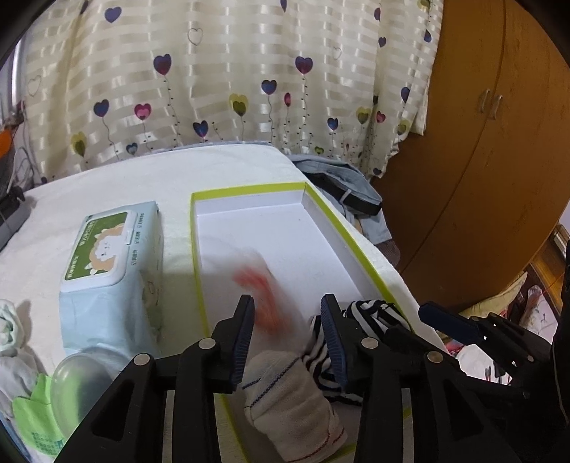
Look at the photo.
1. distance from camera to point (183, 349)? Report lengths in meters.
0.149 m
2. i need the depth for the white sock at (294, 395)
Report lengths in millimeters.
100 mm
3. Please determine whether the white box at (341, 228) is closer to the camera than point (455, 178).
Yes
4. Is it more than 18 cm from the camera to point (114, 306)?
No
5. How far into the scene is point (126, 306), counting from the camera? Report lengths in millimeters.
112 mm
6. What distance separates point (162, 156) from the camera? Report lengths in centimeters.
38.0 cm
